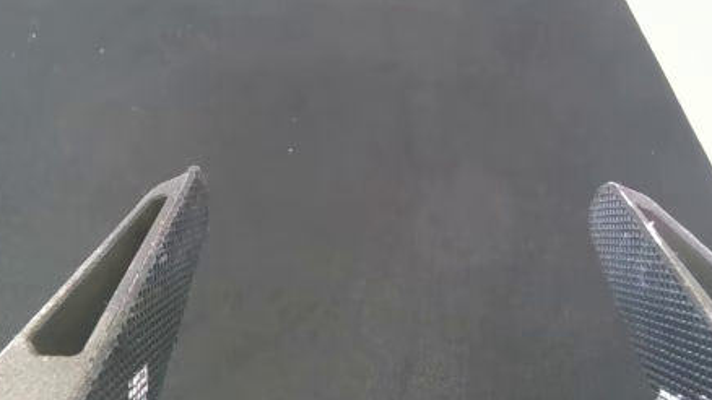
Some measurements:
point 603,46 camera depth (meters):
0.55
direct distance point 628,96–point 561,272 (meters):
0.23
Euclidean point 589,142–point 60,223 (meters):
0.41
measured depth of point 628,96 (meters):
0.49
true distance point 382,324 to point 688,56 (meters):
0.46
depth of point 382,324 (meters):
0.32
